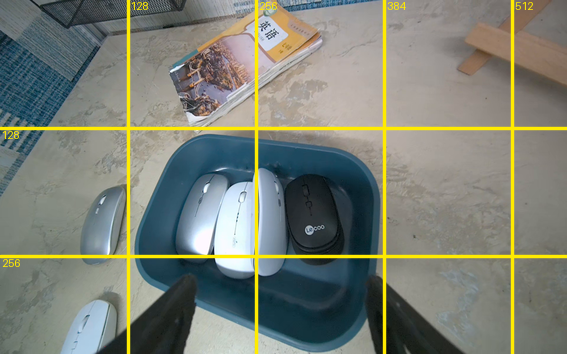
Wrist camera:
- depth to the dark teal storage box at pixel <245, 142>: 0.237 meters
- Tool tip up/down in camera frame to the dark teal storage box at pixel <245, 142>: up
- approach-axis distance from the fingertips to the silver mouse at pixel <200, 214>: 0.147 meters
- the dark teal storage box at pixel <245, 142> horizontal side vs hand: left
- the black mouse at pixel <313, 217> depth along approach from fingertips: 0.113 meters
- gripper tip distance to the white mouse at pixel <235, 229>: 0.149 meters
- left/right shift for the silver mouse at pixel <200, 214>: left 0.104 meters
